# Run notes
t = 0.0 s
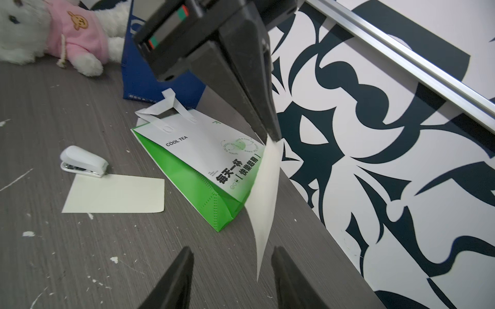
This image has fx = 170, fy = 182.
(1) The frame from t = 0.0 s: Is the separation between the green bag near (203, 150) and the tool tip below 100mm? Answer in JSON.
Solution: {"estimate": false}
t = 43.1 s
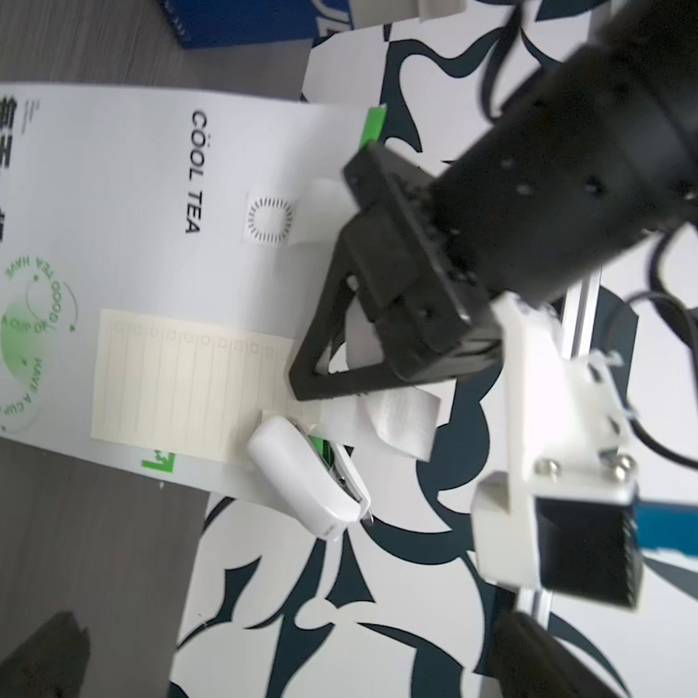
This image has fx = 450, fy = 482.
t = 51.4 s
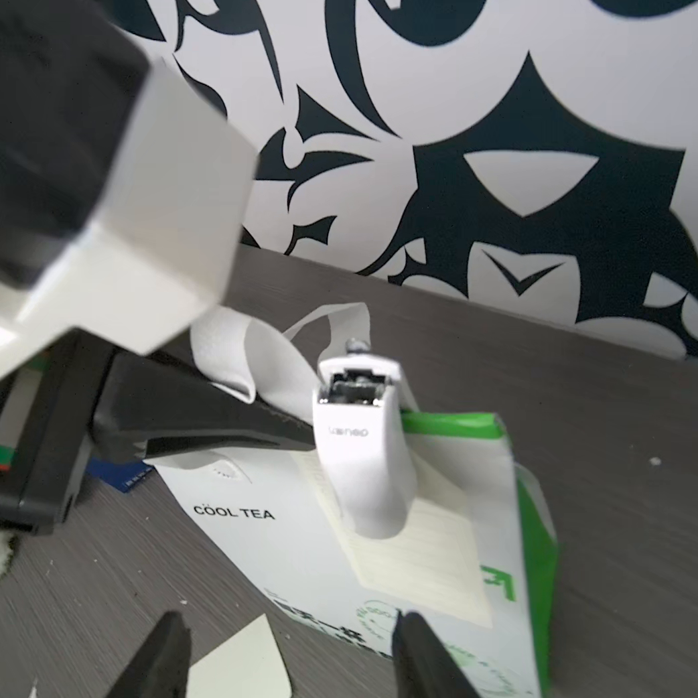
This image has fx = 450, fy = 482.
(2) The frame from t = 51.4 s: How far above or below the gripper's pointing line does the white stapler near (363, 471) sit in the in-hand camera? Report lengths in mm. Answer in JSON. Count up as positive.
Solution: {"up_mm": 11}
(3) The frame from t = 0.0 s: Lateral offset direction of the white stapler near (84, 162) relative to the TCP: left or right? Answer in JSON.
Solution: {"estimate": "left"}
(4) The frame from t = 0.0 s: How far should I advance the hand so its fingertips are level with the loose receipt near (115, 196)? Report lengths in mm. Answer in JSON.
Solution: {"estimate_mm": 171}
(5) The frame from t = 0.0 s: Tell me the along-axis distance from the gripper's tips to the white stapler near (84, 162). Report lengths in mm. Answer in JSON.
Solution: {"estimate_mm": 176}
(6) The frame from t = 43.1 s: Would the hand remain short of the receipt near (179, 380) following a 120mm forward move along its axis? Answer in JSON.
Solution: {"estimate": true}
